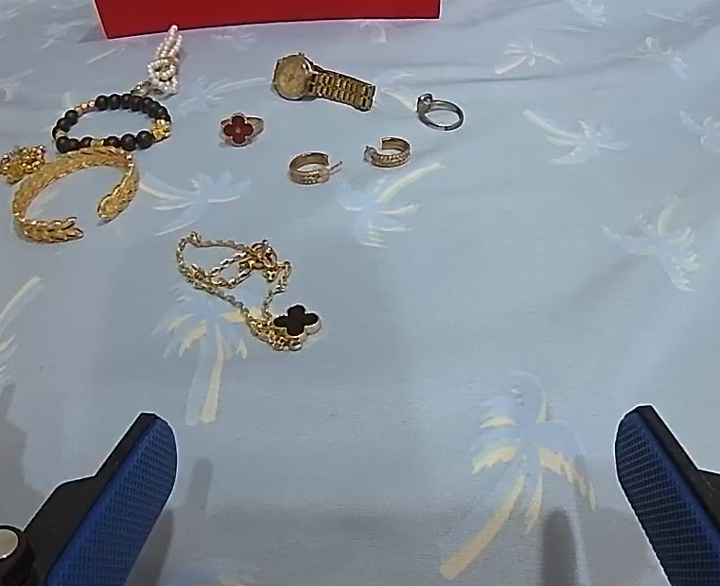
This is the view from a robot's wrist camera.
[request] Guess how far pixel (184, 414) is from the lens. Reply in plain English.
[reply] Its depth is about 16.1 centimetres.
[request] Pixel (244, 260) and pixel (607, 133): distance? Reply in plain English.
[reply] Approximately 17.5 centimetres.
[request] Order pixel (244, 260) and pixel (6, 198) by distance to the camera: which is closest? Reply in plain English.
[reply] The nearer one is pixel (244, 260).
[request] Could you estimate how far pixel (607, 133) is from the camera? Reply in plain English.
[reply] It's about 25.0 centimetres away.
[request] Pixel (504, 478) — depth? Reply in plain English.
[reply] That's 14.3 centimetres.
